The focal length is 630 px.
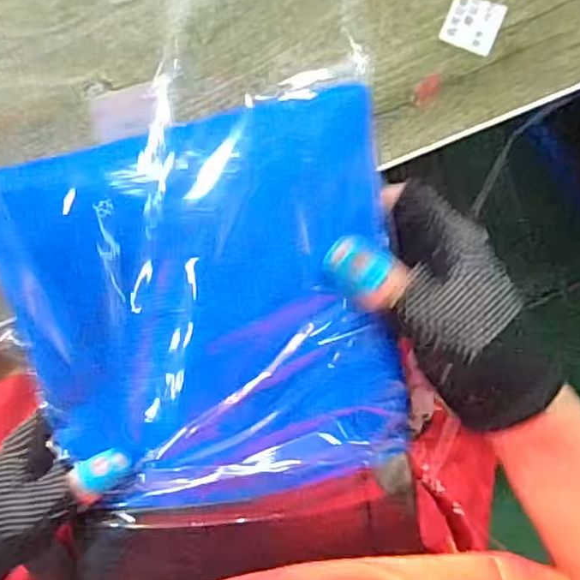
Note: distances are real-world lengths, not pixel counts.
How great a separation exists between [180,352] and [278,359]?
4.9cm

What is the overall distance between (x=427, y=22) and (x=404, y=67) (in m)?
0.026

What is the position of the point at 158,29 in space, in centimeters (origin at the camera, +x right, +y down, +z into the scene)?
(-8.1, -15.1, 38.4)

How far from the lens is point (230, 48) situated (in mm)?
390

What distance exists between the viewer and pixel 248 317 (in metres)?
0.303

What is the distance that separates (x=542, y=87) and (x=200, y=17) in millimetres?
201

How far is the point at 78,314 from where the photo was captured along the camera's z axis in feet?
0.983

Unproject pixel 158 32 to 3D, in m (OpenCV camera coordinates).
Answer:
(-0.081, -0.149, 0.384)

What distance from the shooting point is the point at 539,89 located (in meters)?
0.408

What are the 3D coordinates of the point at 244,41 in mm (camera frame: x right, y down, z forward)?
(-31, -143, 392)

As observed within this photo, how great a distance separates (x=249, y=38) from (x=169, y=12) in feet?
0.163

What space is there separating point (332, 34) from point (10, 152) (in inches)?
8.02

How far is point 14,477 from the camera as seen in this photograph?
314 mm

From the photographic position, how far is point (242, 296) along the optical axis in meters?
0.302

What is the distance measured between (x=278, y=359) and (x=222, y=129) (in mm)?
112

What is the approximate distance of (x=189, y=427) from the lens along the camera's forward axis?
30.1cm

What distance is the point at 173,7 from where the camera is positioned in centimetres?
38.6

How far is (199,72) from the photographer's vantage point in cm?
38.7
